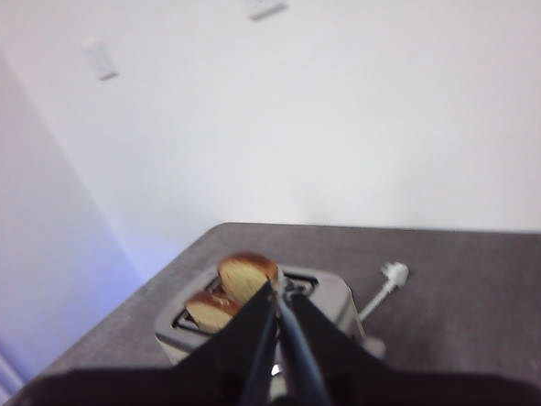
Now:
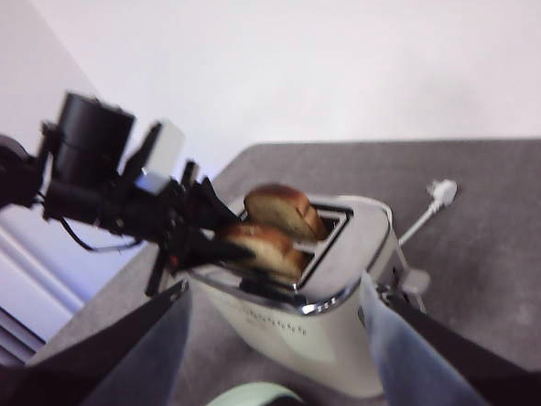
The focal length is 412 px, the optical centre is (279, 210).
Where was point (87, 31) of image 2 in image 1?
[71, 107]
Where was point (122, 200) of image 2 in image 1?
moved
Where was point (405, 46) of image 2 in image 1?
[363, 146]
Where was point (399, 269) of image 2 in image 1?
[358, 337]
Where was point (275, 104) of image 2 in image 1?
[246, 186]
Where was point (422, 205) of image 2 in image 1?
[378, 285]
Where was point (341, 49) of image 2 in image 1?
[309, 144]
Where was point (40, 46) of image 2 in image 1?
[22, 116]
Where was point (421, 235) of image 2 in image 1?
[377, 312]
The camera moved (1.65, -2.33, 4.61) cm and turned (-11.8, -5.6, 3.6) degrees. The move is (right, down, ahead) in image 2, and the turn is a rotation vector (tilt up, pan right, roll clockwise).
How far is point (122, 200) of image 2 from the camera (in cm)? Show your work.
Match in image 1: it moved, so can't triangulate
Depth by eye ≈ 37.5 cm
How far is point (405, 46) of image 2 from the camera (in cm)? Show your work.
Match in image 1: (363, 146)
Lens distortion: small
With the camera's turn undone = (363, 146) rotated by (11.8, 5.6, -3.6) degrees = (405, 45)
Parallax in y = 45 - 46 = -1 px, too small to triangulate
Depth by eye ≈ 72.7 cm
